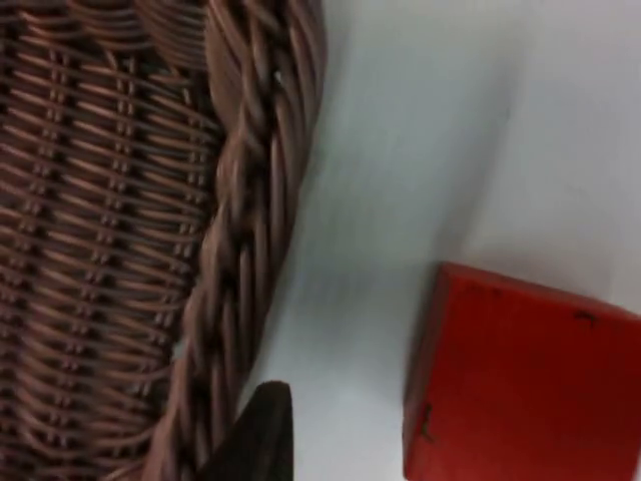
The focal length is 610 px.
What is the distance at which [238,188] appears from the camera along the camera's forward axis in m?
0.13

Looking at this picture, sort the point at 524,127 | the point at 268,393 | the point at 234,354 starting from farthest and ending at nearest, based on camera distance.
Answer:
the point at 524,127
the point at 234,354
the point at 268,393

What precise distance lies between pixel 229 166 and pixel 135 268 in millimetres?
68

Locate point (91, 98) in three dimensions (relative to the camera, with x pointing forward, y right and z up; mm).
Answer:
(184, -68, 48)

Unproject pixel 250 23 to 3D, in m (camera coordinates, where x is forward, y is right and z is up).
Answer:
(0.124, -0.014, 0.047)

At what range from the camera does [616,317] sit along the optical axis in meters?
0.13

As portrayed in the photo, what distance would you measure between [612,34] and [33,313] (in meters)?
0.19

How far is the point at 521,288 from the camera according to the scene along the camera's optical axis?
0.492 feet

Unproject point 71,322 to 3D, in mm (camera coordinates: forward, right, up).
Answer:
(187, -75, -20)

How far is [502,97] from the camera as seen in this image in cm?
18.1

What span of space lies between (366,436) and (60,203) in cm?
11.8

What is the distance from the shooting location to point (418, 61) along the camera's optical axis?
0.603 ft

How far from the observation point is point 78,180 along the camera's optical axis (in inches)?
7.31

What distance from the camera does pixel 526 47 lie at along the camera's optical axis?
179mm

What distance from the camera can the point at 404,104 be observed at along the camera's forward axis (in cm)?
18.5

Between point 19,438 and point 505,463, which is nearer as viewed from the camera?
point 505,463

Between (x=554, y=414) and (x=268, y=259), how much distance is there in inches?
2.80

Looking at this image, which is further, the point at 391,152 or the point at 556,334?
the point at 391,152

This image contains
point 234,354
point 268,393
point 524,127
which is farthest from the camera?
point 524,127

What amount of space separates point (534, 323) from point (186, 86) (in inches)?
4.58

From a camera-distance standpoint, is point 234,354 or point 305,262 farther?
point 305,262

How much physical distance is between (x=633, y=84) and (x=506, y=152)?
0.04 meters

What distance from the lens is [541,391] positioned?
5.32 inches
